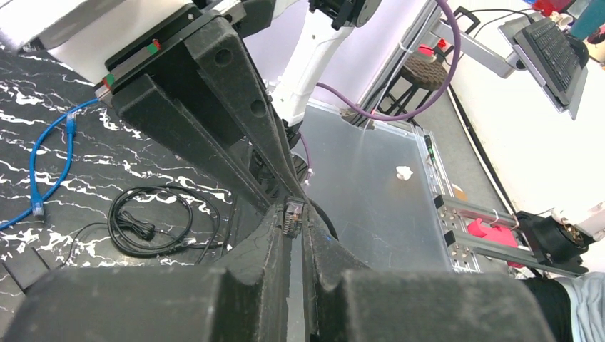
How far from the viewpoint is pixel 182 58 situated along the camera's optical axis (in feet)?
0.450

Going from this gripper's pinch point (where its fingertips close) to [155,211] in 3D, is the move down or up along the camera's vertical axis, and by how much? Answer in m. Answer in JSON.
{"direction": "down", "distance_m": 0.047}

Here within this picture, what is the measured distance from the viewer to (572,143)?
2.029 m

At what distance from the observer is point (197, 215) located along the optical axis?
1.815 ft

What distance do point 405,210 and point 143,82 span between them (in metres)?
0.722

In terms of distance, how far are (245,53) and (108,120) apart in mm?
587

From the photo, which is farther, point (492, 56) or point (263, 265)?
point (492, 56)

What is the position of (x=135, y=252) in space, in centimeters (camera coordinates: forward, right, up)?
(46.7, -24.6, -12.0)

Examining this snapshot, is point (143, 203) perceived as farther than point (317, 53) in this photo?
Yes

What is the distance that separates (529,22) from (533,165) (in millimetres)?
2111

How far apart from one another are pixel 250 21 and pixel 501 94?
3.090 meters

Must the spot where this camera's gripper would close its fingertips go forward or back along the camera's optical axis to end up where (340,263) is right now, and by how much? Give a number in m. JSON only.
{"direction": "back", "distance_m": 0.070}

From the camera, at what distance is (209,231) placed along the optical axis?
541 mm

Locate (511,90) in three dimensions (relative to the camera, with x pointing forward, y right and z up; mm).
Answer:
(2582, 1814, 704)

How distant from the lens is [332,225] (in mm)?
647

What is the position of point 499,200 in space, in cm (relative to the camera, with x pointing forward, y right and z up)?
(238.5, 158.3, -20.8)

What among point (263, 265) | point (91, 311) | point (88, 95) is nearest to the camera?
point (91, 311)

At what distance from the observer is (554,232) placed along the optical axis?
2.604 ft

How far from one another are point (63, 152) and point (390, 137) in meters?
0.803

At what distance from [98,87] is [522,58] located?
0.599 meters

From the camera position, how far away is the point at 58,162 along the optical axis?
0.519 metres

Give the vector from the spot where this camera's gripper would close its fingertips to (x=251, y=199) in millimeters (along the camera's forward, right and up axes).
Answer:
(30, -24, 3)

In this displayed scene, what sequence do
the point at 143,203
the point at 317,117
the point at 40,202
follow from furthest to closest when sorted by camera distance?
the point at 317,117, the point at 143,203, the point at 40,202

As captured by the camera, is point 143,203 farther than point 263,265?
Yes

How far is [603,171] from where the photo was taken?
6.024ft

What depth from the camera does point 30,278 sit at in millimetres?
388

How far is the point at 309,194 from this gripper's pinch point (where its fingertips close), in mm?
530
